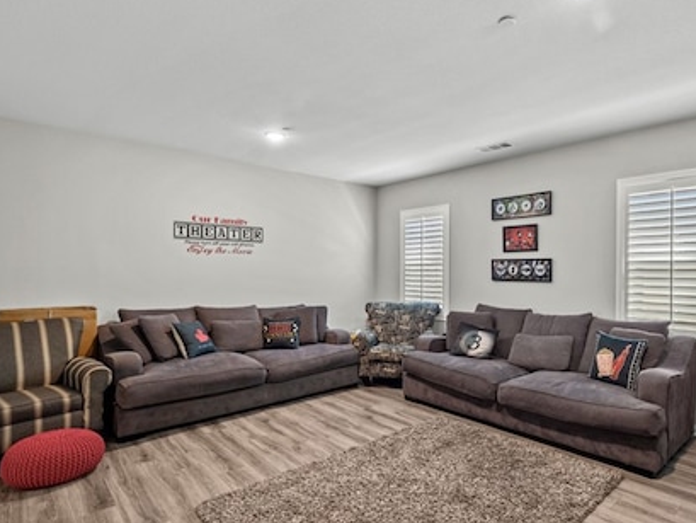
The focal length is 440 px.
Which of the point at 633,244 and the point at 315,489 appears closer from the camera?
the point at 315,489

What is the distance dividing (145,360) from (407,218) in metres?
3.59

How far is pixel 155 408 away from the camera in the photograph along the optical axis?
12.4ft

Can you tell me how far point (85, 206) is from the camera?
14.9 ft

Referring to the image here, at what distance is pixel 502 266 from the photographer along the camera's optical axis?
4.85 meters

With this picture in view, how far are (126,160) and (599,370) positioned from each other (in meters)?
4.81

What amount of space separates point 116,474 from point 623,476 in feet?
10.9

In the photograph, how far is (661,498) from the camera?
2.36 m

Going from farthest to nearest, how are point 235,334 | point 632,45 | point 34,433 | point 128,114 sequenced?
point 235,334, point 128,114, point 34,433, point 632,45

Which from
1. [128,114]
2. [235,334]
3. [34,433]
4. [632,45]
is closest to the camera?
[632,45]

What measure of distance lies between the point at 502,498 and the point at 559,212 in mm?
2900

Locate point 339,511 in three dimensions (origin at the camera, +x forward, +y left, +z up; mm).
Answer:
(2440, 32, -1382)

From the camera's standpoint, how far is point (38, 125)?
4.33 metres

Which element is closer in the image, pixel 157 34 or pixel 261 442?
pixel 157 34

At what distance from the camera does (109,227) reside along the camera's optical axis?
467 cm

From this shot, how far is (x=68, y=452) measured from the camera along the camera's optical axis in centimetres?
295

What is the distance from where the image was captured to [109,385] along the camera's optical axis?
3.76 metres

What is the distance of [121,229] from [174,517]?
3.07 metres

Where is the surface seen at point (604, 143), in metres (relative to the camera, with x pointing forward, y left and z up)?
(3.88, -2.43, 1.11)

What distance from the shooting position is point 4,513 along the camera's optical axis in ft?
8.73

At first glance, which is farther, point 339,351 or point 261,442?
point 339,351

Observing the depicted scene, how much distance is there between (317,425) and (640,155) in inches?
146

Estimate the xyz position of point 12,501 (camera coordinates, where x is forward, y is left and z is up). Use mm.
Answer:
(2789, 1889, -1379)
